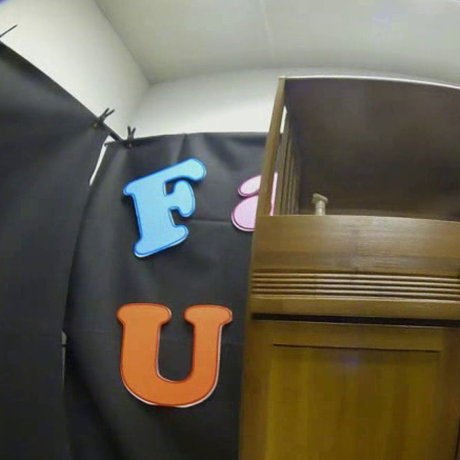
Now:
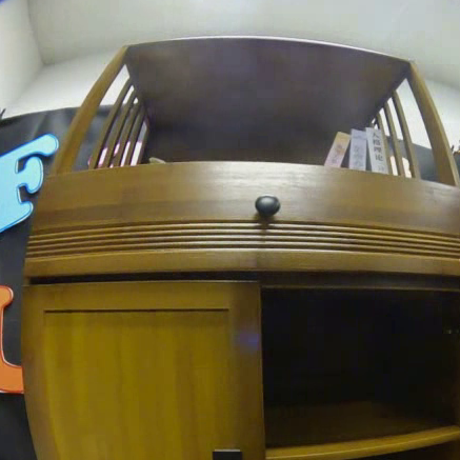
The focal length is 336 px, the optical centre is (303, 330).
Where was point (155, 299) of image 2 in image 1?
[381, 340]
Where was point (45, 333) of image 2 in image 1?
[272, 363]
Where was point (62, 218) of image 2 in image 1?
[286, 260]
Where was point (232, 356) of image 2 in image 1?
[440, 390]
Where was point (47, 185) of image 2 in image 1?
[256, 225]
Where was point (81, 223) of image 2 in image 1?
[305, 267]
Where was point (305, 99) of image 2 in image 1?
[450, 144]
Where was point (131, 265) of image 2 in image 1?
[361, 310]
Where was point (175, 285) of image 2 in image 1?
[399, 330]
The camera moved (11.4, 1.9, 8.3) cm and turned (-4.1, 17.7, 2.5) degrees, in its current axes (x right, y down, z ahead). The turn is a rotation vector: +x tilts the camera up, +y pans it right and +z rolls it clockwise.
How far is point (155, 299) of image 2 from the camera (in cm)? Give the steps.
In image 1: (381, 340)
Lens distortion: too large to triangulate
Depth ~ 30.3 cm
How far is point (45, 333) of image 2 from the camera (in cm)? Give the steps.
In image 1: (272, 363)
Lens distortion: too large to triangulate
Depth ~ 27.4 cm
